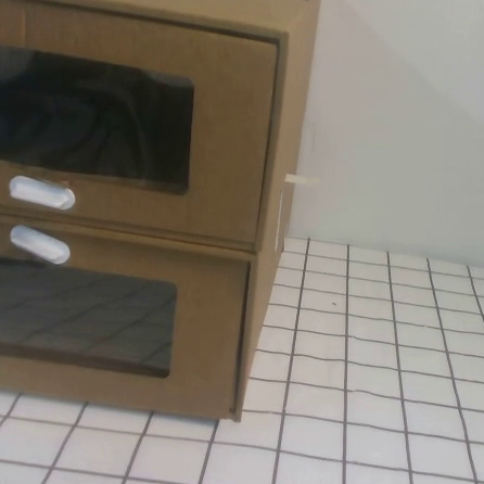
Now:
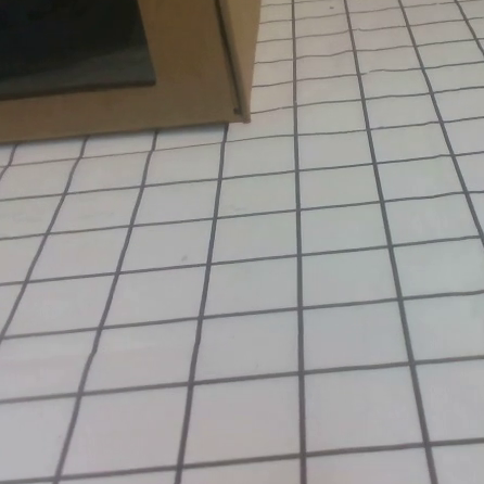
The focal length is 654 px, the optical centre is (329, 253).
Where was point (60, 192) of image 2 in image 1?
[48, 464]
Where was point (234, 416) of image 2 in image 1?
out of view
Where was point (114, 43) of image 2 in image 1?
[143, 338]
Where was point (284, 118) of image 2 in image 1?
[271, 427]
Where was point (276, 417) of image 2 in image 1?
out of view
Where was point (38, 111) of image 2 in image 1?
[52, 372]
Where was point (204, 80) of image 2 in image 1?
[211, 384]
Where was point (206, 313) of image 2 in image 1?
out of view
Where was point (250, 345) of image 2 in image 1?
out of view
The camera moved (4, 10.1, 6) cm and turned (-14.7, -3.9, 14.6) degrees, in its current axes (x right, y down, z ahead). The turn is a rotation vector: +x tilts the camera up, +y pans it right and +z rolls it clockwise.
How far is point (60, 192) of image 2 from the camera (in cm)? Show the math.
In image 1: (48, 464)
Lens distortion: small
Corrected for the turn = (48, 464) rotated by (14.7, 3.9, -14.6) degrees = (150, 341)
Parallax in y = 341 - 192 = 149 px
Pixels from centre = 341 - 253 = 88 px
Depth = (focal length × move down - pixels from centre × move ahead) / parallax = (654 × 10.1 - 88 × 6) / 149 = (6605.4 - 528) / 149 = 6077.4 / 149 = 40.8 cm
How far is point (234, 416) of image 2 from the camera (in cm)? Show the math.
In image 1: out of view, so can't triangulate
Depth ≈ 27.7 cm
